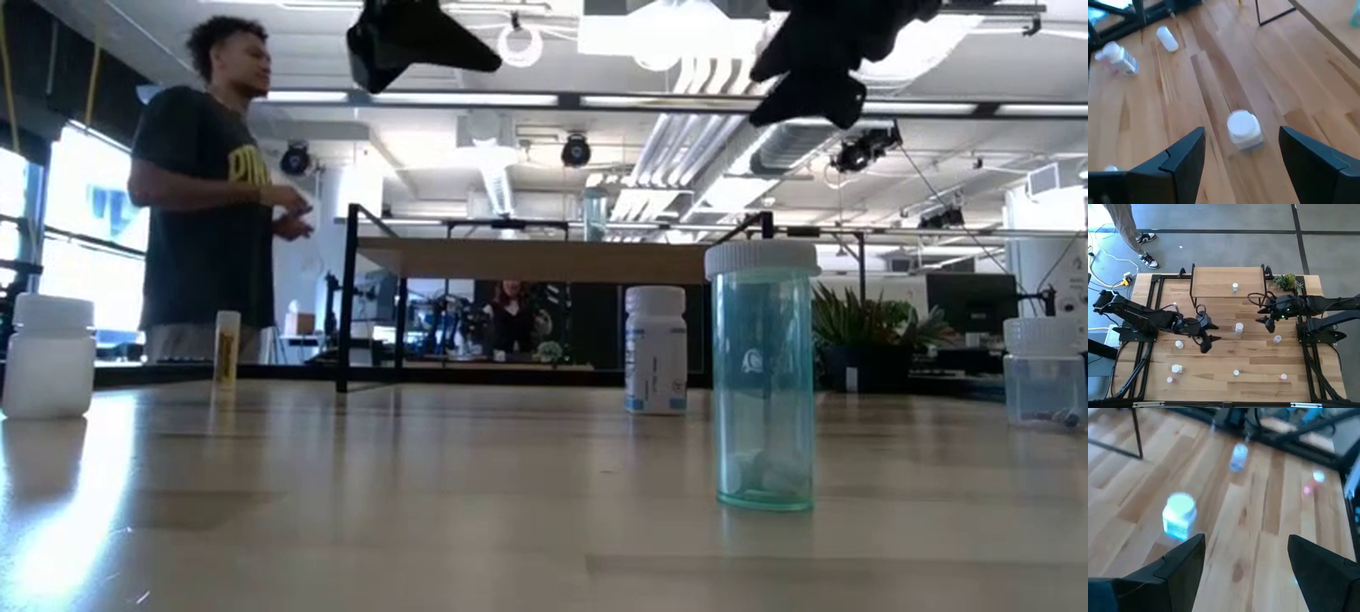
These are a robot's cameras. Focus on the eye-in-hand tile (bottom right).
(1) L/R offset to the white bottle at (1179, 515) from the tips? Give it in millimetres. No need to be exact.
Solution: left: 89 millimetres
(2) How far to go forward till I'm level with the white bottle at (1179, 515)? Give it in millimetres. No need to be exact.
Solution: about 152 millimetres
